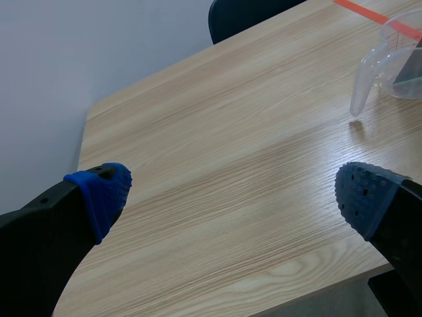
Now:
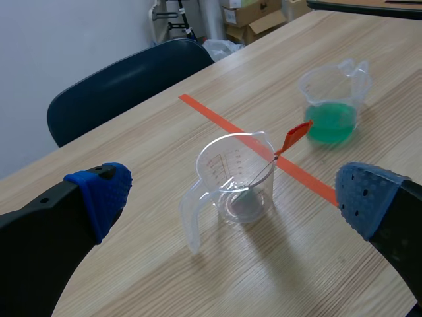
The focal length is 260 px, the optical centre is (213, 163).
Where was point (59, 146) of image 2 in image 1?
[214, 43]
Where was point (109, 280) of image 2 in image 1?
[273, 131]
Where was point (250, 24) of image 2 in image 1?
out of view
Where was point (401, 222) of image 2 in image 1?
on the gripper
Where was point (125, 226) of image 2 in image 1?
[284, 98]
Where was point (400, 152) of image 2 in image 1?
out of view
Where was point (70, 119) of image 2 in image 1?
[226, 19]
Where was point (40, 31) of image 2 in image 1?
out of view
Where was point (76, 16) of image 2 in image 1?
out of view
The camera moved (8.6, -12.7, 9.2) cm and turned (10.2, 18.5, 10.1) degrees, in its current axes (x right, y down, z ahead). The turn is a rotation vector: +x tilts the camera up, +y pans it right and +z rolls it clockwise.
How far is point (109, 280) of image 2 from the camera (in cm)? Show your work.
Match in image 1: (273, 131)
Lens distortion: small
Corrected for the turn = (273, 131) rotated by (-10.2, -18.5, -10.1) degrees = (186, 175)
Shift in y = 175 - 280 = -105 px
Pixels from centre = 175 - 163 = 12 px
Depth = (focal length · move down - pixels from centre · move ahead) / shift = (260 · (-12.7) - 12 · 9.2) / (-105) = (-3302 - 110.4) / (-105) = -3412.4 / (-105) = 32.5 cm
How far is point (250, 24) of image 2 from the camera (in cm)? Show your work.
Match in image 1: out of view, so can't triangulate
Estimated depth ≈ 212.7 cm
